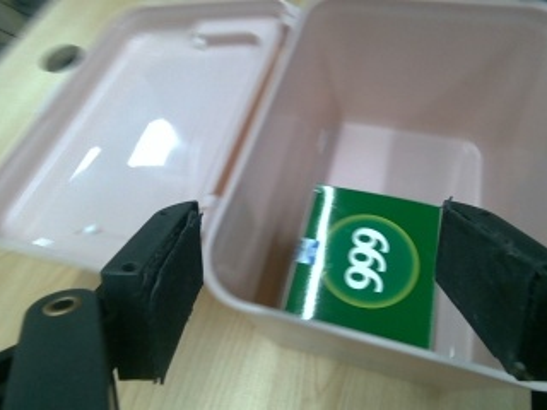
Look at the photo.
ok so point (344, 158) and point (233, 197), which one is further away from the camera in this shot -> Point (344, 158)
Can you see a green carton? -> Yes
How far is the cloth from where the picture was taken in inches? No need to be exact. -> Can't see any cloth
